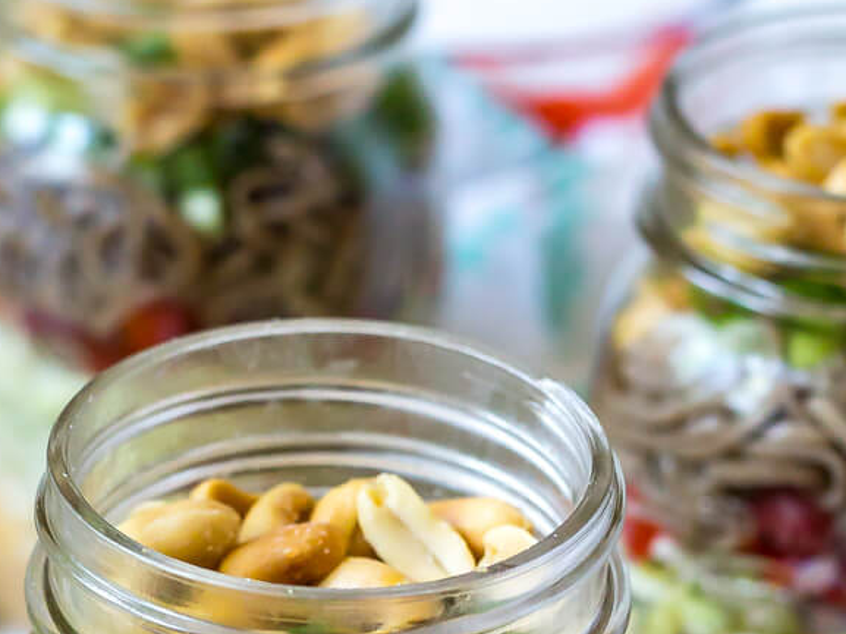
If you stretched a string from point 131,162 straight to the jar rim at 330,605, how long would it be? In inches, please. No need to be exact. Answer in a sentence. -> From point 131,162 to the jar rim at 330,605 it is 7 inches.
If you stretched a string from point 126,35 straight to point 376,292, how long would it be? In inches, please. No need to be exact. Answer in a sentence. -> From point 126,35 to point 376,292 it is 2 inches.
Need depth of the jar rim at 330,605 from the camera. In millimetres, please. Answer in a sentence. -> Seen from the camera, the jar rim at 330,605 lies at a depth of 393 millimetres.
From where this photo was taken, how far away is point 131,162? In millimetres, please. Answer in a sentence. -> The estimated depth of point 131,162 from the camera is 552 millimetres.
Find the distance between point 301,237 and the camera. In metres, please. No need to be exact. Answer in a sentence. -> From the viewpoint of this photo, point 301,237 is 0.56 metres away.
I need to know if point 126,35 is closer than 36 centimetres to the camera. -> no
